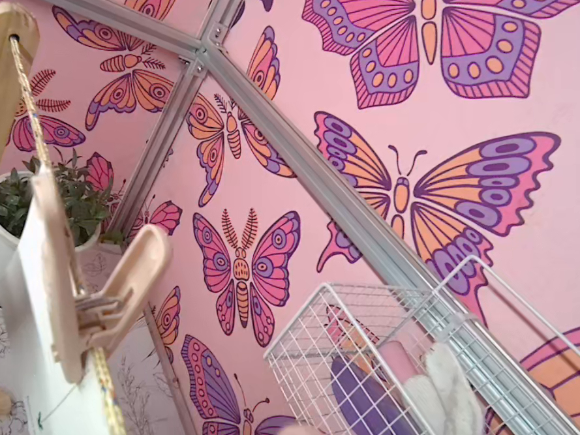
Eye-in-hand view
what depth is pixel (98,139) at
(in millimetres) 740mm
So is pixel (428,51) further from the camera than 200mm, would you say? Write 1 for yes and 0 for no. 1
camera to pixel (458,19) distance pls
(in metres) 0.482m
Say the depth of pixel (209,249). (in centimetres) 70.5cm
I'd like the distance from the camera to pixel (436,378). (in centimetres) 36.1cm
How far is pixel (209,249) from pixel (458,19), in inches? 17.1in
